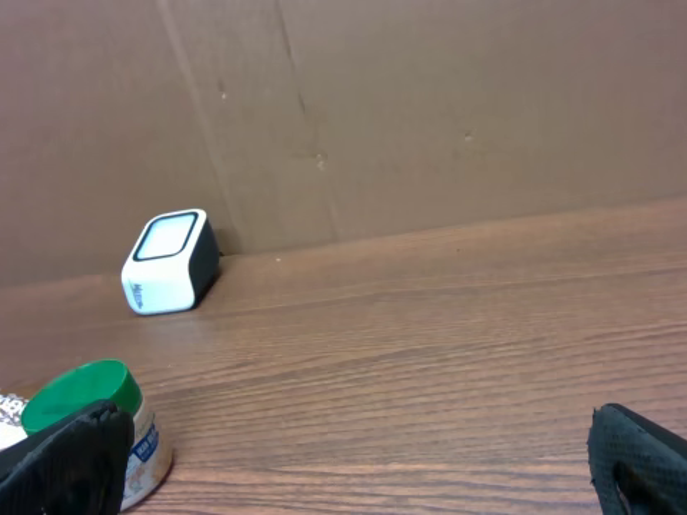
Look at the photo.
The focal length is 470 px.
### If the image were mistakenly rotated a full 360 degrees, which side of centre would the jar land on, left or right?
Left

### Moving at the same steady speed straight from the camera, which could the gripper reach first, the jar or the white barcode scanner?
The jar

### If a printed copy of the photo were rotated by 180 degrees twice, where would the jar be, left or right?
Left

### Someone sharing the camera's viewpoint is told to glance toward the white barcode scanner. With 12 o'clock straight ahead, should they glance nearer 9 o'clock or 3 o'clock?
9 o'clock

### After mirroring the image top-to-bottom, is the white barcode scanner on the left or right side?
Left

